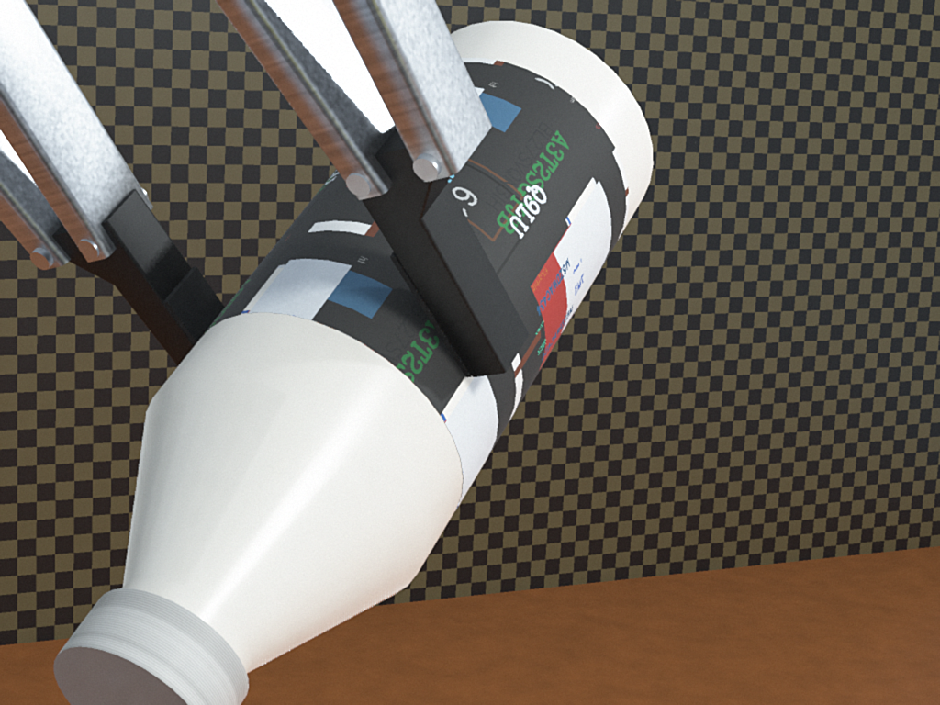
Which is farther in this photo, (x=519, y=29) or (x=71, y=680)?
(x=519, y=29)

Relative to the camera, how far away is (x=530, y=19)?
3.295m

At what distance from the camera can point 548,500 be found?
3.508 m

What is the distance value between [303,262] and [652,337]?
10.613ft

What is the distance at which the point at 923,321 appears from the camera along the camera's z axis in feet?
12.573

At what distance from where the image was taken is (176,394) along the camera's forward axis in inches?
12.41

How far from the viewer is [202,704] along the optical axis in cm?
28.7

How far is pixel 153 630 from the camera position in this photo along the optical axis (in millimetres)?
287

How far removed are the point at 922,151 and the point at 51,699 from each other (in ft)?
6.894

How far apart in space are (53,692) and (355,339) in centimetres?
271.1

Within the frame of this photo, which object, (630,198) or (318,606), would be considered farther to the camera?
(630,198)

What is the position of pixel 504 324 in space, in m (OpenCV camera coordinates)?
(0.006, -0.005, 0.321)

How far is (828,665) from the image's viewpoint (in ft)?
10.436

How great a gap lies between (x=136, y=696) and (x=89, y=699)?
13mm

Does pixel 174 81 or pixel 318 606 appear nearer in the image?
pixel 318 606

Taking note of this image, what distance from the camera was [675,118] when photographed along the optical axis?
3.469 metres

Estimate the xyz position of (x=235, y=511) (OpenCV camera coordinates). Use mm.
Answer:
(-40, 27, 299)
